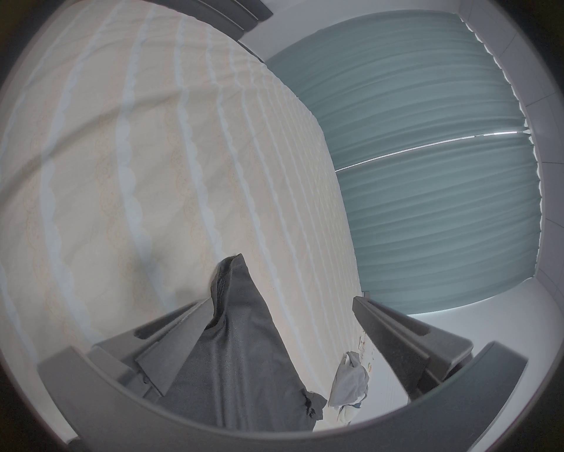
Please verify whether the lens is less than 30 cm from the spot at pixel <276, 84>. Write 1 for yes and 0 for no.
0
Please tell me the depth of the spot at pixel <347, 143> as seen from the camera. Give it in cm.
123.0
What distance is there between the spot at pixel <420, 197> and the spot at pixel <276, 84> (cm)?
139.8
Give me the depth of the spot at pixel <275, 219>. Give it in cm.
28.5
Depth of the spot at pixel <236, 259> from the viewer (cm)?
18.2
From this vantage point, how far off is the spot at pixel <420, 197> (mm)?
1031
